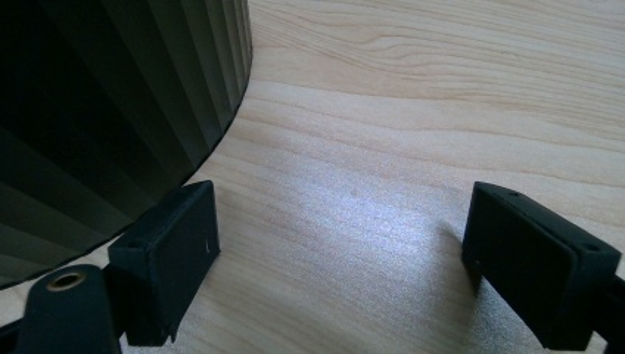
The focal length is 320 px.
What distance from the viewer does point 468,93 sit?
0.133 m

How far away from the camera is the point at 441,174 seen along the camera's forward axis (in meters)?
0.114

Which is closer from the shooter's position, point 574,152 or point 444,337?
point 444,337

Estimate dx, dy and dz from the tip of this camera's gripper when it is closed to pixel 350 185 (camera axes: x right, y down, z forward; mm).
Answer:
(5, -4, 0)

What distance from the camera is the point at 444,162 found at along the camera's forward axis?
0.117m

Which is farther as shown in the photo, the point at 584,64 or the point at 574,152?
the point at 584,64

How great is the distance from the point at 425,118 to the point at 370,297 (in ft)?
0.236

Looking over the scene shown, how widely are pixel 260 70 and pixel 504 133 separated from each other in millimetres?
103

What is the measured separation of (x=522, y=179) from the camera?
0.113m

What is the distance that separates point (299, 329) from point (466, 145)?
0.088 metres

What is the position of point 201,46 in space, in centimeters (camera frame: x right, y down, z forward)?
(-3.1, -3.6, 8.9)

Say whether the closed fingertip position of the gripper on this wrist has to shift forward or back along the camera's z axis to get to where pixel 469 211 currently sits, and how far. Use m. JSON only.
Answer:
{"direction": "back", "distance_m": 0.027}

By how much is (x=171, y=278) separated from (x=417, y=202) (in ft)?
0.260

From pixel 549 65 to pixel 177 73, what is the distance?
15.2 cm

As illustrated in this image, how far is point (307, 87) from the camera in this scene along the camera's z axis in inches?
5.29

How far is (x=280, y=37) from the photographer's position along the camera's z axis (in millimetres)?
150

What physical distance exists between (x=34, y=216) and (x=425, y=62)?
14.6 centimetres

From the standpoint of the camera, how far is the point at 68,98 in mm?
62

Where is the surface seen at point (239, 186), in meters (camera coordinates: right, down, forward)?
(-0.025, 0.003, 0.112)

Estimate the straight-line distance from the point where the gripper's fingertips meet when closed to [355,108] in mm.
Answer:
39

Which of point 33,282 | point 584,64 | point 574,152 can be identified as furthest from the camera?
point 584,64

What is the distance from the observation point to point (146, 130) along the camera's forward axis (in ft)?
0.275

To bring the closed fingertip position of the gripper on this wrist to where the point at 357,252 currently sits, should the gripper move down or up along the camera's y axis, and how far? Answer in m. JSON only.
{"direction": "down", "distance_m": 0.017}

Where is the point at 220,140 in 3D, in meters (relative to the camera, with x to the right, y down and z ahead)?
(-0.035, -0.014, 0.122)

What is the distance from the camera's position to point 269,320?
0.301 ft

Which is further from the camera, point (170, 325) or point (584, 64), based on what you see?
point (584, 64)

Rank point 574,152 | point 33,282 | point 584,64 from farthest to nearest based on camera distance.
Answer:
point 584,64 → point 574,152 → point 33,282
